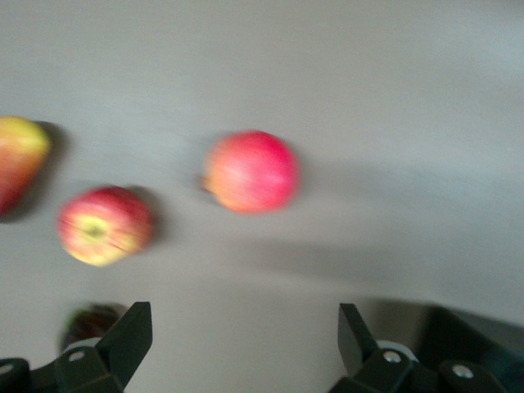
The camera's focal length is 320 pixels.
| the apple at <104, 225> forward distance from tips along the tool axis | 10.4 cm |
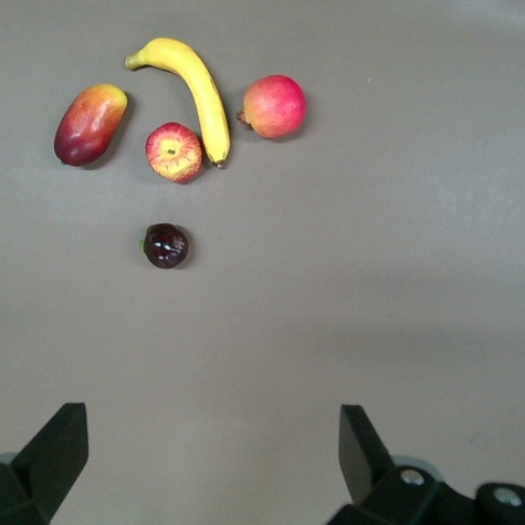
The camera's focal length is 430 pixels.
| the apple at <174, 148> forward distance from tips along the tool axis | 38.6 cm |
